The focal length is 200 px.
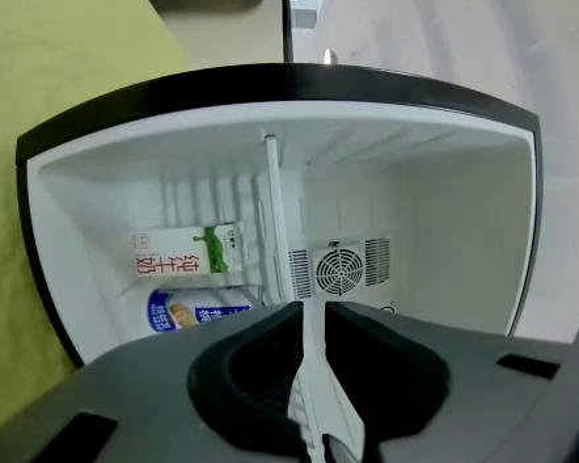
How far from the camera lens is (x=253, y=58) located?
15.11 inches

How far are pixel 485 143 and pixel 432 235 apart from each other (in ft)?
0.55

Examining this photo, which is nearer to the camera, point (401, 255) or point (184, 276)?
point (184, 276)

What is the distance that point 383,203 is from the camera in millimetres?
307

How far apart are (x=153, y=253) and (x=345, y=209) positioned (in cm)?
26.2

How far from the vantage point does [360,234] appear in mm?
316

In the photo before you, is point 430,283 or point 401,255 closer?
point 430,283

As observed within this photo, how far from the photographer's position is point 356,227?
31.3 centimetres

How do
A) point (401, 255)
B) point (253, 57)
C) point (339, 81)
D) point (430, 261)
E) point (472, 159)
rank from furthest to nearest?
point (253, 57), point (401, 255), point (430, 261), point (472, 159), point (339, 81)

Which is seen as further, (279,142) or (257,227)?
(257,227)

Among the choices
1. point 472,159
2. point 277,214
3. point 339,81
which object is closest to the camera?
point 339,81

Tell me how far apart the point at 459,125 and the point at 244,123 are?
13.1 centimetres

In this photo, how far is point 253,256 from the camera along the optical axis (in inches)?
12.30

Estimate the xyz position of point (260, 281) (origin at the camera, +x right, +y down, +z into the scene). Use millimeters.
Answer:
(-48, 81, 322)

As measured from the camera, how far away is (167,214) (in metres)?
0.28

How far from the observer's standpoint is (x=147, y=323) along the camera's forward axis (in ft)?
0.64

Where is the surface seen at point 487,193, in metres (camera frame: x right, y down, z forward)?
(0.220, -0.036, 0.153)

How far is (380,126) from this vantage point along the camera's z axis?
0.10 m

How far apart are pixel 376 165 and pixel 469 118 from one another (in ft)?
0.70

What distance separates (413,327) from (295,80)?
0.399 ft

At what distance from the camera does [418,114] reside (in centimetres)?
8.4

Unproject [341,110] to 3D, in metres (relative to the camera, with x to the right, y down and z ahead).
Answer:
(0.024, -0.059, 0.083)

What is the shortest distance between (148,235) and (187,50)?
1.654 ft
